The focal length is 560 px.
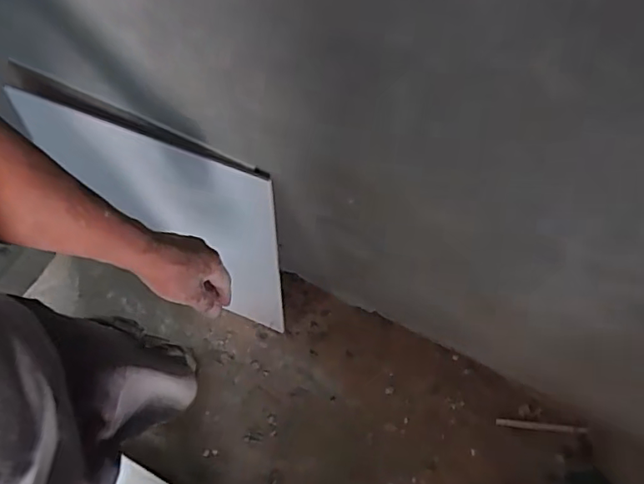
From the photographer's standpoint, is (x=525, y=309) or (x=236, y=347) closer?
(x=525, y=309)

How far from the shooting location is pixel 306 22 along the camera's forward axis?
1.592ft

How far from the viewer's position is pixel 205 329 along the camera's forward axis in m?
1.23

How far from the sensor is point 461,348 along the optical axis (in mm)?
1139

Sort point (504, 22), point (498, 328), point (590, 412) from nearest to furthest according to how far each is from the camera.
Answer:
1. point (504, 22)
2. point (498, 328)
3. point (590, 412)

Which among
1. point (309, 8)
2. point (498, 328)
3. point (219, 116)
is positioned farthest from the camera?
point (498, 328)

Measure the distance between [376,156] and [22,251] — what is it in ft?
1.82

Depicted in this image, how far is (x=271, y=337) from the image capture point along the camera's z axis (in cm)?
121.9

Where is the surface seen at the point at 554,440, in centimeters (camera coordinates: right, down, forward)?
(45.4, 38.7, 108.4)

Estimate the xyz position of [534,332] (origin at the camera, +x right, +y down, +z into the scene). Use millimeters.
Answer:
(339, 144, 886)

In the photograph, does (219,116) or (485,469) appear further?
(485,469)

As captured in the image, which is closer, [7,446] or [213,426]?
[7,446]

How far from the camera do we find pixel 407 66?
1.576ft

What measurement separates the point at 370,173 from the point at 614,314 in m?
0.36

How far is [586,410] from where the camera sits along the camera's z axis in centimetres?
106.1

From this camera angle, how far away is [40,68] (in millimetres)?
883

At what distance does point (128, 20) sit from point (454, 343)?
836 millimetres

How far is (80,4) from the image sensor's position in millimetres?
682

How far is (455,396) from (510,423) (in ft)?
0.38

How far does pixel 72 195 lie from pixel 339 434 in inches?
33.41

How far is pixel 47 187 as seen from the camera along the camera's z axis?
0.43 m

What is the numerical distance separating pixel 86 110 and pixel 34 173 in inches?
20.30

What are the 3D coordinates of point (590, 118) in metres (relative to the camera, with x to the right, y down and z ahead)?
(0.210, -0.097, 0.435)
